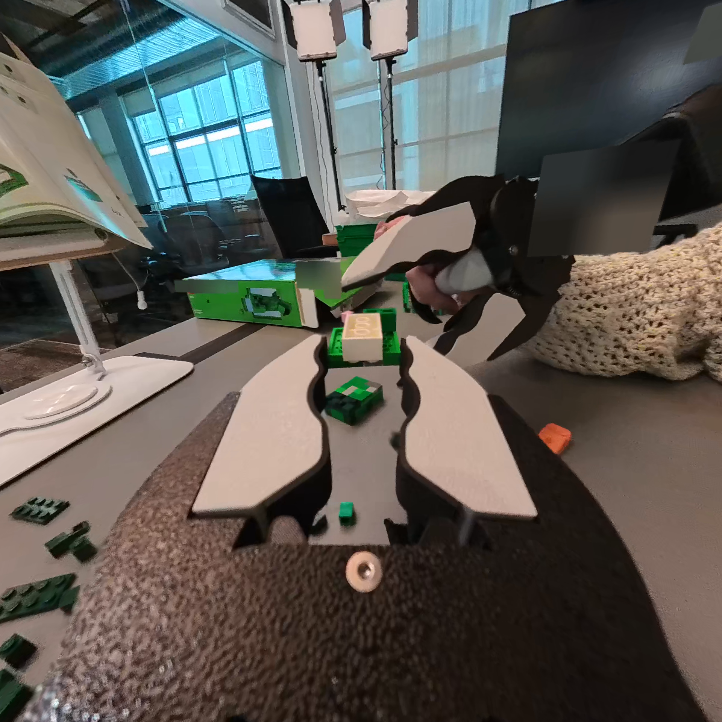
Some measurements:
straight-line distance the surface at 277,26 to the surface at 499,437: 5.1 m
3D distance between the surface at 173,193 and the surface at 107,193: 5.9 m
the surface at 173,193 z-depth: 4.9 m
